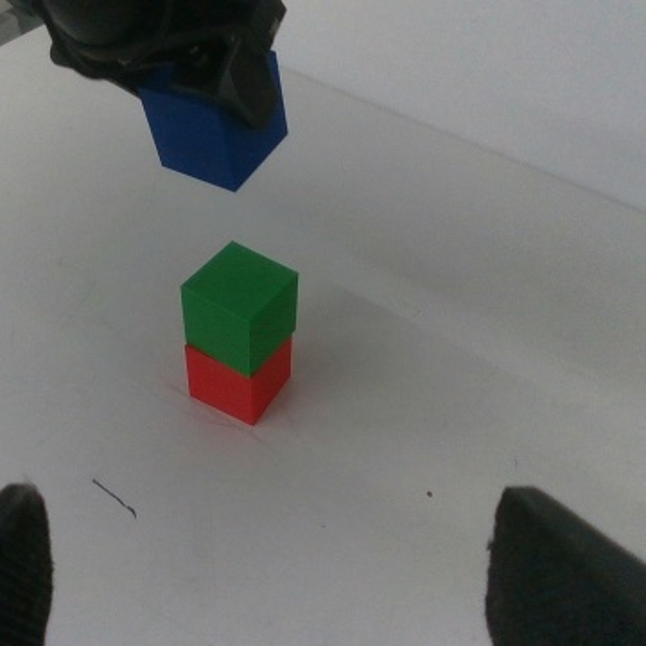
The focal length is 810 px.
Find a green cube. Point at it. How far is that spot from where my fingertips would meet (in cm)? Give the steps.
Where the fingertips would meet: at (267, 546), depth ≈ 11.9 cm
Green cube: at (239, 295), depth ≈ 46.0 cm
Forward = object depth - fingertip depth = 46.0 - 11.9 = 34.1 cm
Right of the fingertips ≈ 0.5 cm
Down from the fingertips ≈ -5.0 cm
Straight-line distance = sqrt(forward^2 + right^2 + down^2) = sqrt(34.1^2 + 0.5^2 + (-5.0)^2) = 34.5 cm
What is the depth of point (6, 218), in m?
0.663
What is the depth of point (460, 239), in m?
0.639
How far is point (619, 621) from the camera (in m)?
0.083
